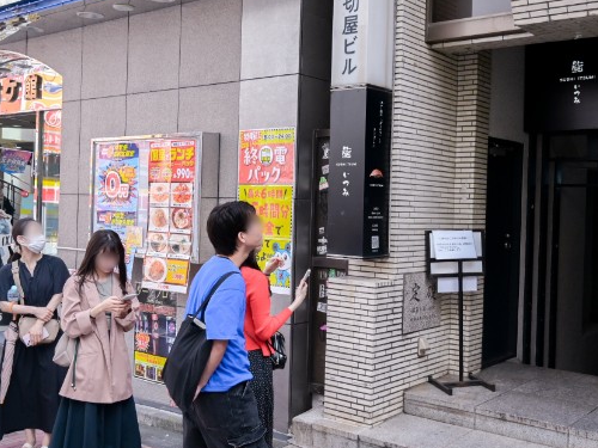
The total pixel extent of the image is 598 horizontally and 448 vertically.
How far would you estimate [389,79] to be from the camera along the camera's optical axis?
6407 millimetres

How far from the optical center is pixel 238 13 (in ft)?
23.9

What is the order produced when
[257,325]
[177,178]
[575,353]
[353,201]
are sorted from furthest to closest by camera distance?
[575,353] > [177,178] > [353,201] > [257,325]

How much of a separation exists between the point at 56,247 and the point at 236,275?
6.11 metres

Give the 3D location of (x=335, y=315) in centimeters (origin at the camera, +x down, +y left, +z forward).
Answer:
(82, -33, 651)

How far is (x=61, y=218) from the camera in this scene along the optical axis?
30.5 feet

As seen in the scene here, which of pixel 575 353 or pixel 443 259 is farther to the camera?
pixel 575 353

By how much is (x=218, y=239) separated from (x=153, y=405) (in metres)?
4.03

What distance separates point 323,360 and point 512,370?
2.14 m

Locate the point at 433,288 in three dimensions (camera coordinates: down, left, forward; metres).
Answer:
(0.62, -1.30, 6.93)

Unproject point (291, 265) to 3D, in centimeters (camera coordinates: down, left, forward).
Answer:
(38, 6, 675)

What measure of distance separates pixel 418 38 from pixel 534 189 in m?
2.75

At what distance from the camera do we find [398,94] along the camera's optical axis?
6.47m

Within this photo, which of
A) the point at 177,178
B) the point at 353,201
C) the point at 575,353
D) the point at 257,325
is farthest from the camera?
the point at 575,353

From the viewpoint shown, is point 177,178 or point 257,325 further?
point 177,178

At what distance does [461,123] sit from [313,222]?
5.96ft

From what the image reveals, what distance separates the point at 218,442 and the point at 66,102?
20.8ft

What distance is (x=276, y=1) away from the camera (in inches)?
272

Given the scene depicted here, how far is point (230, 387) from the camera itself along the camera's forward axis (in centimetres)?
415

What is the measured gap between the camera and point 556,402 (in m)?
6.28

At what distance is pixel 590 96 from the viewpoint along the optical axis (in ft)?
24.2

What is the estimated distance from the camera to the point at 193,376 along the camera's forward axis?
13.4 ft
